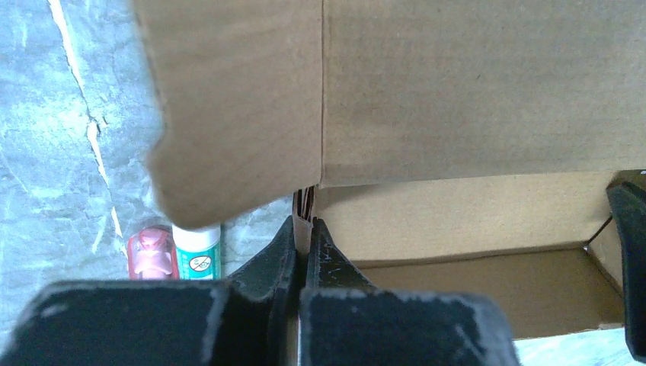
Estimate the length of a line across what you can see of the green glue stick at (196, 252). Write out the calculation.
Real size ≈ 1.8 cm
Endpoints: (177, 252), (219, 252)
Apparent size = 219 − 177 = 42 px
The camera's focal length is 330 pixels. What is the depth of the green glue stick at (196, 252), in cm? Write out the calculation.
Depth = focal length × real size ÷ apparent size = 330 × 1.8 ÷ 42 = 14.1 cm
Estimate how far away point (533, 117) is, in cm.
9.9
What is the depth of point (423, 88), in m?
0.09
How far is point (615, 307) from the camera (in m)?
0.18
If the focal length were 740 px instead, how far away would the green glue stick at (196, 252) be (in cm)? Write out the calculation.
Depth = focal length × real size ÷ apparent size = 740 × 1.8 ÷ 42 = 31.7 cm
